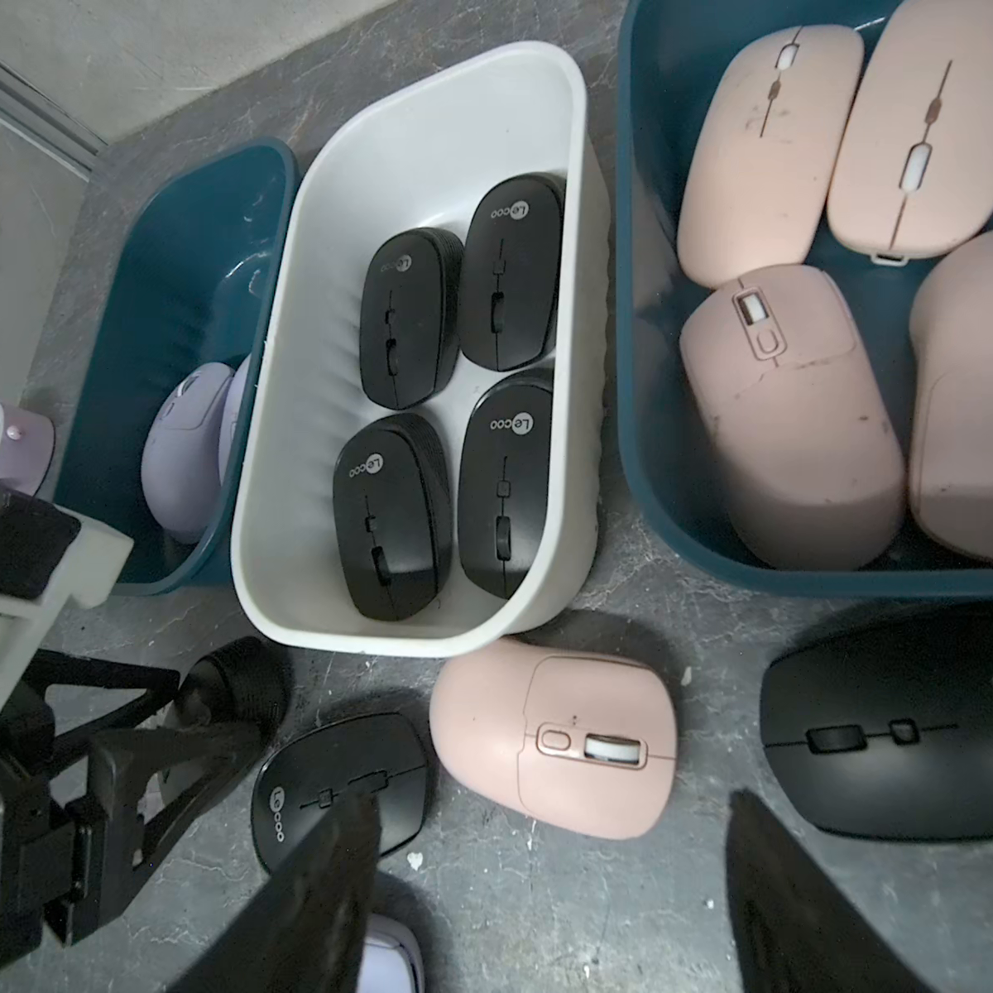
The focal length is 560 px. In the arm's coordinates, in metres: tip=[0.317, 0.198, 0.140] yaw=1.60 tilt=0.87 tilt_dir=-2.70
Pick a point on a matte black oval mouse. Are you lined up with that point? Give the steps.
Matte black oval mouse: at (935, 721)
Where the gripper would land, going straight down: (706, 748)
Gap right in the picture: about 0.069 m
Gap up in the picture: about 0.012 m
Picture right, in the arm's axes = (cos(yaw), sin(yaw)) = (cos(1.60), sin(1.60)) = (-0.029, 1.000)
Picture up, in the arm's axes = (-sin(yaw), cos(yaw)) = (-1.000, -0.029)
Move = gap right * picture right + gap up * picture up = 0.069 * (-0.029, 1.000) + 0.012 * (-1.000, -0.029) = (-0.014, 0.069) m
Target = tip + move = (0.317, 0.198) + (-0.014, 0.069) = (0.303, 0.267) m
Distance to move = sqrt((-0.014)^2 + 0.069^2) = 0.070 m
Lined up (within 0.02 m)? 0.070 >= 0.02, so no
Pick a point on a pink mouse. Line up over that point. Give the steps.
Pink mouse: at (554, 732)
Where the gripper would land, going straight down: (706, 748)
Gap right in the picture: about -0.046 m
Gap up in the picture: about 0.005 m
Picture right, in the arm's axes = (cos(yaw), sin(yaw)) = (cos(1.60), sin(1.60)) = (-0.029, 1.000)
Picture up, in the arm's axes = (-sin(yaw), cos(yaw)) = (-1.000, -0.029)
Move = gap right * picture right + gap up * picture up = -0.046 * (-0.029, 1.000) + 0.005 * (-1.000, -0.029) = (-0.004, -0.046) m
Target = tip + move = (0.317, 0.198) + (-0.004, -0.046) = (0.313, 0.152) m
Distance to move = sqrt((-0.004)^2 + (-0.046)^2) = 0.046 m
Lined up to begin with (within 0.02 m)? 0.046 >= 0.02, so no
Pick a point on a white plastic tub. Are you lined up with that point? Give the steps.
White plastic tub: at (488, 122)
Where the gripper would land, going straight down: (706, 748)
Gap right in the picture: about -0.073 m
Gap up in the picture: about 0.260 m
Picture right, in the arm's axes = (cos(yaw), sin(yaw)) = (cos(1.60), sin(1.60)) = (-0.029, 1.000)
Picture up, in the arm's axes = (-sin(yaw), cos(yaw)) = (-1.000, -0.029)
Move = gap right * picture right + gap up * picture up = -0.073 * (-0.029, 1.000) + 0.260 * (-1.000, -0.029) = (-0.258, -0.081) m
Target = tip + move = (0.317, 0.198) + (-0.258, -0.081) = (0.059, 0.117) m
Distance to move = sqrt((-0.258)^2 + (-0.081)^2) = 0.270 m
Lined up (within 0.02 m)? 0.270 >= 0.02, so no
